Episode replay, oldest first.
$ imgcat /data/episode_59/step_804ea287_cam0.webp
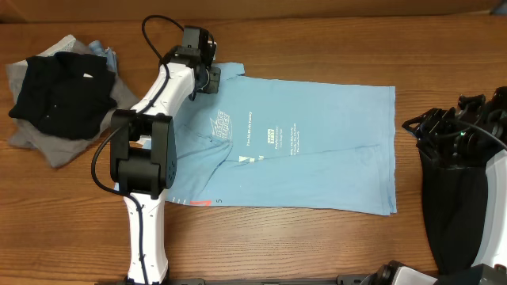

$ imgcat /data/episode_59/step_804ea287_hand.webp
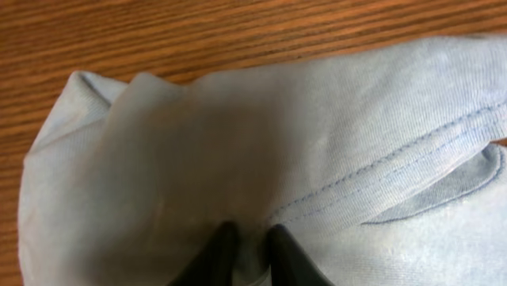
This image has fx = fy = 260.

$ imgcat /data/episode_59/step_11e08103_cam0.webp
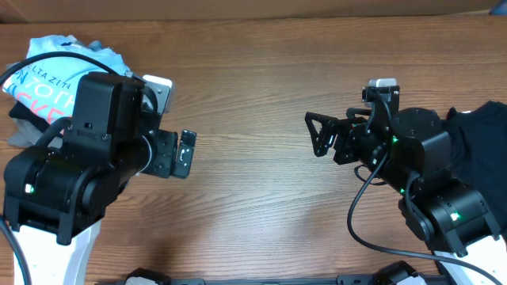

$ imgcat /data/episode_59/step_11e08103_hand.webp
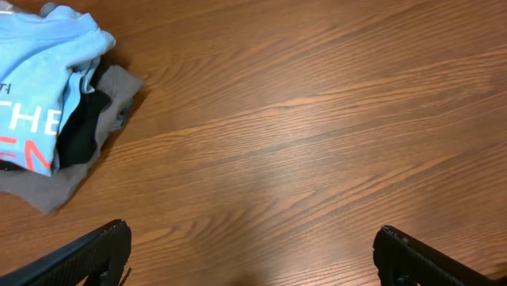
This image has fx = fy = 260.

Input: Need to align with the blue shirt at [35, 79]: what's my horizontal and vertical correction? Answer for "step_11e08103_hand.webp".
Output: left 0.284 meters and up 0.001 meters
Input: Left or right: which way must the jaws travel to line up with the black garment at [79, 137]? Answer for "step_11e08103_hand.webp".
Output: left
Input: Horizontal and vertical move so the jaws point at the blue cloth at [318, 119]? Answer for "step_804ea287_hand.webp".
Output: right 0.023 meters and up 0.040 meters
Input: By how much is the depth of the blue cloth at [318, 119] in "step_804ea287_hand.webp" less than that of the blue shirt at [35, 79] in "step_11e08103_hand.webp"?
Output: 0.240 meters
